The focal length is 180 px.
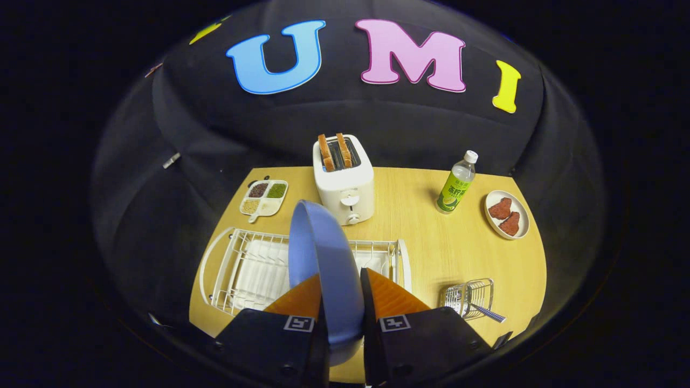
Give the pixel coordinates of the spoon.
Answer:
[487,313]

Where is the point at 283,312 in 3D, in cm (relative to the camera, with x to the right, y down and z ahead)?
(-3.6, 6.8, 7.1)

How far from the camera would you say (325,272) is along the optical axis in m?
0.088

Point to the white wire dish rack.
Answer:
(242, 270)

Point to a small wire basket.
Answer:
(468,297)

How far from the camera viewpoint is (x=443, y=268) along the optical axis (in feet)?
1.097

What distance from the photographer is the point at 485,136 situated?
499 mm

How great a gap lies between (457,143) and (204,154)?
1094 millimetres

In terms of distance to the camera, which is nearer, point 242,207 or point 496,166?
point 242,207

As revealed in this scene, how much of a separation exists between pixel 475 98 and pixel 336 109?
484 mm

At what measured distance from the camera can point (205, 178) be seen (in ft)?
2.154

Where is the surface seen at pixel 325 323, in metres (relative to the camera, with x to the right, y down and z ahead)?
(-0.013, 0.070, 0.067)

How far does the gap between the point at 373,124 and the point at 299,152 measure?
0.302 m

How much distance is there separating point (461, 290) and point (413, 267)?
0.130 meters

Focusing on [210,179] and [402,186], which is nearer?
[402,186]

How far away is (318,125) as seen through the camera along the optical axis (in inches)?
21.18

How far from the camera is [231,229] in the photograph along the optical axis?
0.433m

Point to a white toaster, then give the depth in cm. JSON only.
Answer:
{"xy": [345, 188], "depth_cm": 33.9}

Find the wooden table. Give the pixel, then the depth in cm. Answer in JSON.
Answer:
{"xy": [431, 242], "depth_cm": 38.6}

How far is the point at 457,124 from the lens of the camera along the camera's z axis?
483 mm

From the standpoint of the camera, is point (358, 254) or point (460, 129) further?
point (460, 129)

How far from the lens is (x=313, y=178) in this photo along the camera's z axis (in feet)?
1.889

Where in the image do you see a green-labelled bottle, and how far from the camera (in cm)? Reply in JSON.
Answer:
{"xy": [457, 184], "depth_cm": 36.2}
